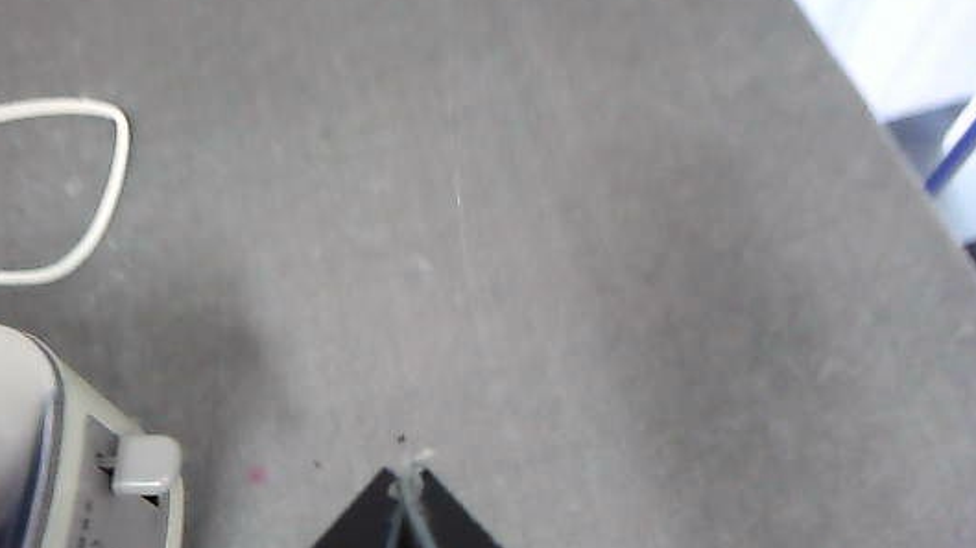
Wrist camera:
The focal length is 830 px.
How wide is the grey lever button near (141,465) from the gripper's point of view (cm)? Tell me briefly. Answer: Edge to edge, the grey lever button near (141,465) spans 2.8cm.
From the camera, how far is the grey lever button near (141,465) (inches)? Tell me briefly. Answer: The grey lever button near (141,465) lies at roughly 14.4in from the camera.
